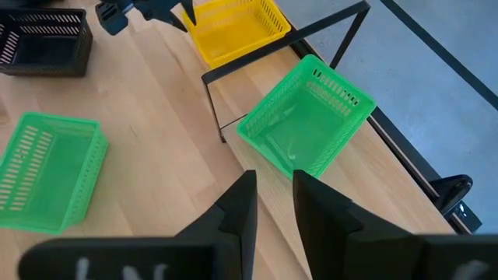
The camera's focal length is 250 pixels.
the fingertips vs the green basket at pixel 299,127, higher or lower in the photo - lower
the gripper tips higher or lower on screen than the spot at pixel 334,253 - higher
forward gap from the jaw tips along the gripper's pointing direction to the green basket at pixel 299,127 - 272 mm
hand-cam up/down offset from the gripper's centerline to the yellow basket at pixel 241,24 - up 95 mm
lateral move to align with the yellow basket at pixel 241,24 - left 21 mm
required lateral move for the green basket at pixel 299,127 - right
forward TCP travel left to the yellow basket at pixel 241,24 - 429 mm
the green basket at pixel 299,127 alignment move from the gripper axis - right 71 mm and down 61 mm
